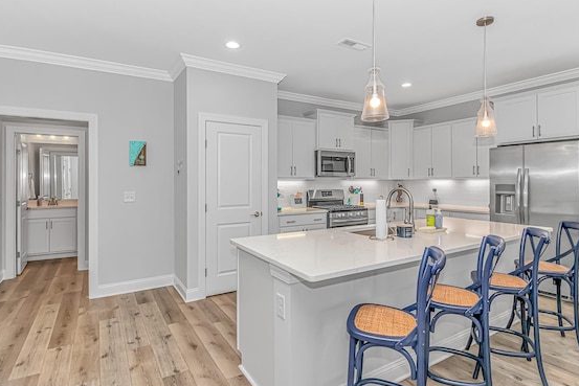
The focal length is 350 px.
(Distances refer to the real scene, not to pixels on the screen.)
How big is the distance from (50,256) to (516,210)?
6960 millimetres

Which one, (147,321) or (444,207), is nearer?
(147,321)

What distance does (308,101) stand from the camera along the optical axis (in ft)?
18.1

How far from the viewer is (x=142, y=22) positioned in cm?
290

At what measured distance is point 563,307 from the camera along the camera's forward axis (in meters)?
3.68

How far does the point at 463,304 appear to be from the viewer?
6.19 feet

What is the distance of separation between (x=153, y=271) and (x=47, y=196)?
3.60 metres

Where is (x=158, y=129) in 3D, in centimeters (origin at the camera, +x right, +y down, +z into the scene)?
(-160, -79, 426)

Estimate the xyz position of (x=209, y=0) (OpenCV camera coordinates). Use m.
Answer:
(-0.59, -1.44, 2.55)

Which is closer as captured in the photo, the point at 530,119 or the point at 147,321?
the point at 147,321

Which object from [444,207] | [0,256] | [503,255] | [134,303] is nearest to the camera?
[503,255]

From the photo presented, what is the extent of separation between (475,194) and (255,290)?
4.55 meters

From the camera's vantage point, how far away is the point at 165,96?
4274 mm

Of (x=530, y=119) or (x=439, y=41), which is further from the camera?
(x=530, y=119)

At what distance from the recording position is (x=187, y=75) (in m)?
3.75

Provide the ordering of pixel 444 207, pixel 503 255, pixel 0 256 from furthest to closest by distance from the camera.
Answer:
pixel 444 207, pixel 0 256, pixel 503 255

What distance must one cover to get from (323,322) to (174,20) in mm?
2615

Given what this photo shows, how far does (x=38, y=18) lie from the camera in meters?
2.85

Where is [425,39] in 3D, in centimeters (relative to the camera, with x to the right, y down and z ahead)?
(129, -146, 322)

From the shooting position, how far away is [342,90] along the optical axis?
200 inches

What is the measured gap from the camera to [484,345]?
1894mm

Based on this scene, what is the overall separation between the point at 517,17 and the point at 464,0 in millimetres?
624

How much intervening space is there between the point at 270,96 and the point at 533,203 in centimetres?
337
